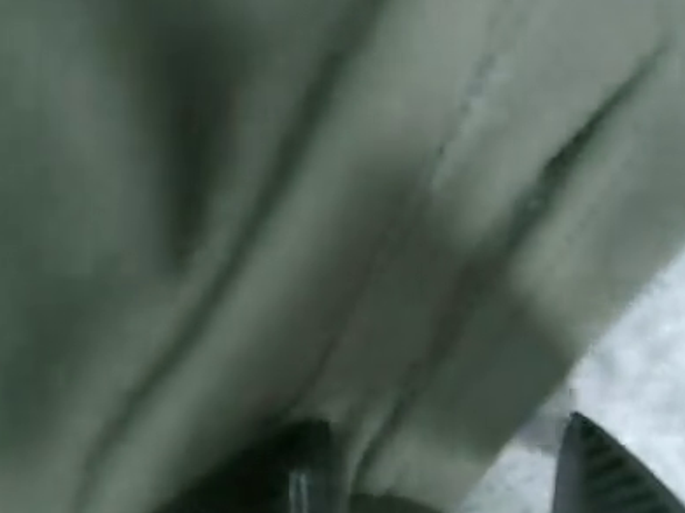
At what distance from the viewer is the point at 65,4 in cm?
8.8

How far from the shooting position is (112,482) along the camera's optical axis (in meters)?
0.12

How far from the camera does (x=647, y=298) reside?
113mm

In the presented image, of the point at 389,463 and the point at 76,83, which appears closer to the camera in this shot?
the point at 76,83

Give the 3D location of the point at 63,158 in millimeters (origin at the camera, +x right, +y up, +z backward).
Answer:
(-33, 12, -97)

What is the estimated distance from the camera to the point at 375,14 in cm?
9.4

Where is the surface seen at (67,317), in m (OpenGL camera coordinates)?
(-0.037, -0.008, -0.108)

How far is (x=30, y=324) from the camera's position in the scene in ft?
0.35

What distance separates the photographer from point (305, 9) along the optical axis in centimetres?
9.3

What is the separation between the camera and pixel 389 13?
9.4cm

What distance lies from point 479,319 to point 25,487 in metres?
0.07

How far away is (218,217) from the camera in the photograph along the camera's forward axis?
10.4cm

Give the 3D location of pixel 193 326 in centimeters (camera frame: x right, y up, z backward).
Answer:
(-2.1, -1.0, -11.1)

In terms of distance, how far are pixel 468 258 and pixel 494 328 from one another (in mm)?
11

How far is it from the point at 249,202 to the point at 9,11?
3.4 cm

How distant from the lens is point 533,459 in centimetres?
12.3

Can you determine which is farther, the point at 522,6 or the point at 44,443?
the point at 44,443

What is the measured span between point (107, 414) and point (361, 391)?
3.7 cm

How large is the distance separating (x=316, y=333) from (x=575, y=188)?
41 millimetres

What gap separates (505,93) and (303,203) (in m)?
0.03

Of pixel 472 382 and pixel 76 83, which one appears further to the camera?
pixel 472 382
